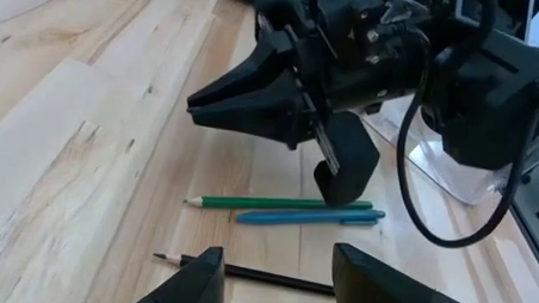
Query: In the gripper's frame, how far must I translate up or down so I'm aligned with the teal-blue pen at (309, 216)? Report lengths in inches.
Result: down by 2.5 inches
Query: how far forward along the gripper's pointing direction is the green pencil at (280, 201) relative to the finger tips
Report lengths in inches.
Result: about 7.2 inches
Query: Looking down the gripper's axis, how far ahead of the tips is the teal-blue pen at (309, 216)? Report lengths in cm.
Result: about 18.1 centimetres
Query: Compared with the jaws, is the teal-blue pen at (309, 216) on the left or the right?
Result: right
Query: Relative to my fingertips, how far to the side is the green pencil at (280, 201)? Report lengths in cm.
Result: right by 2.0 centimetres
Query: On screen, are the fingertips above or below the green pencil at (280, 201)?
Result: below
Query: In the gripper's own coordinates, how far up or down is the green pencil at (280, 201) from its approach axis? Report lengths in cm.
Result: down by 5.1 centimetres
